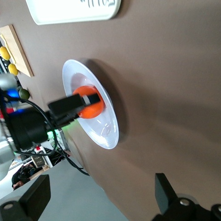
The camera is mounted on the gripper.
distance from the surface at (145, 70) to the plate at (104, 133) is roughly 8.2 inches
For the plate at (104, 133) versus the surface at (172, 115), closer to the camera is the surface at (172, 115).
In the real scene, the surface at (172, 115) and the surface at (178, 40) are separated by 4.1 inches, point to point.
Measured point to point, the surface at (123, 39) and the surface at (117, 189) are 20.3 inches apart.
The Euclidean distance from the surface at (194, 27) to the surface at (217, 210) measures 6.3 inches.
